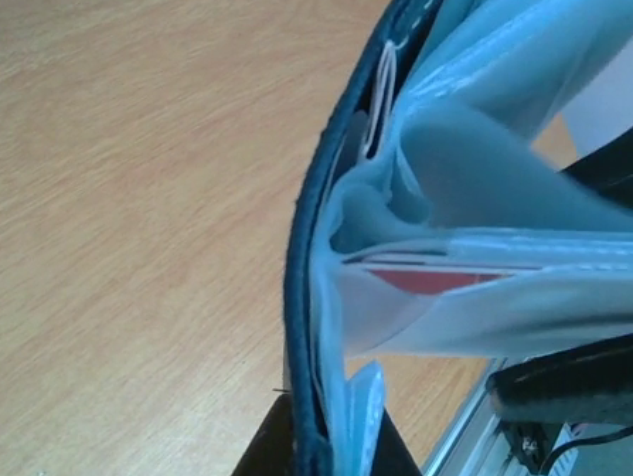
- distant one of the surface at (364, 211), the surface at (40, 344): The surface at (40, 344)
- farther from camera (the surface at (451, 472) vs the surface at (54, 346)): The surface at (451, 472)
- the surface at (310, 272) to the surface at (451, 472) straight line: 43.3 centimeters
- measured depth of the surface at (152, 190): 32.6 centimeters
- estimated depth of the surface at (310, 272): 8.4 centimeters
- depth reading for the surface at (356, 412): 8.0 centimeters
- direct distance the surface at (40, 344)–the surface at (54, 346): 0.7 centimeters
